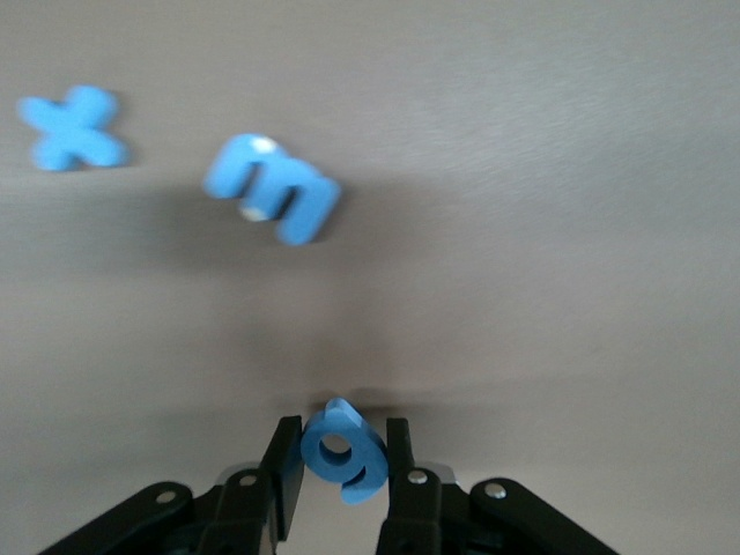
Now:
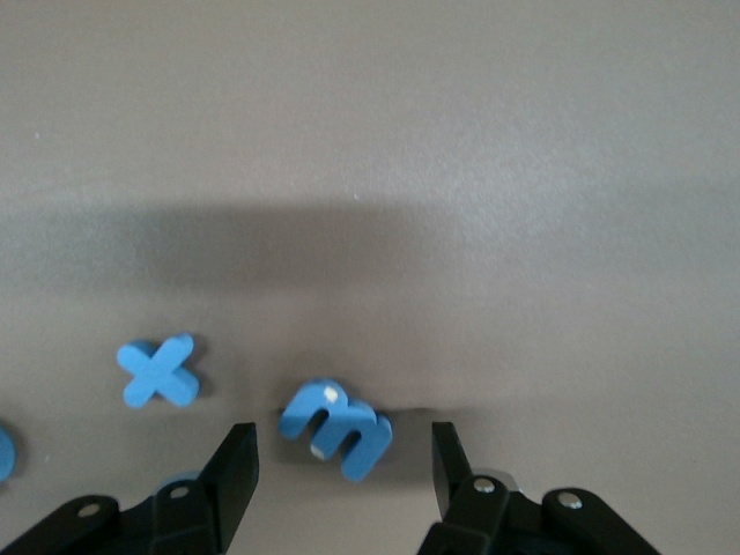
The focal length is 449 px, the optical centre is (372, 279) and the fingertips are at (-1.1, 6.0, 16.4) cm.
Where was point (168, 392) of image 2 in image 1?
[86, 152]
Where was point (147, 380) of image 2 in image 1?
[61, 139]
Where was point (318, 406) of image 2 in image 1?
[249, 156]
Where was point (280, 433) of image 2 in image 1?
[203, 189]
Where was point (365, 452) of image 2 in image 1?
[307, 209]
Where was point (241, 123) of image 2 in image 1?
out of view
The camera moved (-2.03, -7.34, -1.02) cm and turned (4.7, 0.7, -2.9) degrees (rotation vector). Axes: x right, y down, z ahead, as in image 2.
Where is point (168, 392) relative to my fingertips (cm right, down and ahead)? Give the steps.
Match in image 1: (86, 152)
Lens distortion: small
Without the rotation = (86, 152) rotated by (-4.7, -0.7, 2.9) degrees = (90, 176)
Shift in y = 176 - 392 = -216 px
Pixels from centre = 176 - 279 = -103 px
Depth = (focal length * move down - pixels from centre * move ahead) / shift = (449 * (-7.34) - (-103) * (-1.02)) / (-216) = (-3295.66 - 105.06) / (-216) = -3400.72 / (-216) = 15.7 cm
Right of the camera = (x - centre x) * depth / focal length = (168 - 372) * 15.7 / 449 = -7.1 cm
Down from the camera = (y - centre y) * depth / focal length = (392 - 279) * 15.7 / 449 = 4.0 cm
Offset = (right, down, depth) - fingertips = (-7.1, 4.0, 15.7) - (-1.1, 6.0, 16.4) = (-6.0, -2.0, -0.7) cm
Between the fingers? no
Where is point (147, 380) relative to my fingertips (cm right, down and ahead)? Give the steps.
Match in image 1: (61, 139)
Lens distortion: small
Without the rotation = (61, 139) rotated by (-4.7, -0.7, 2.9) degrees = (67, 162)
Shift in y = 162 - 380 = -218 px
Pixels from centre = 162 - 279 = -117 px
Depth = (focal length * move down - pixels from centre * move ahead) / shift = (449 * (-7.34) - (-117) * (-1.02)) / (-218) = (-3295.66 - 119.34) / (-218) = -3415 / (-218) = 15.7 cm
Right of the camera = (x - centre x) * depth / focal length = (147 - 372) * 15.7 / 449 = -7.9 cm
Down from the camera = (y - centre y) * depth / focal length = (380 - 279) * 15.7 / 449 = 3.5 cm
Offset = (right, down, depth) - fingertips = (-7.9, 3.5, 15.7) - (-1.1, 6.0, 16.4) = (-6.8, -2.5, -0.7) cm
Between the fingers? no
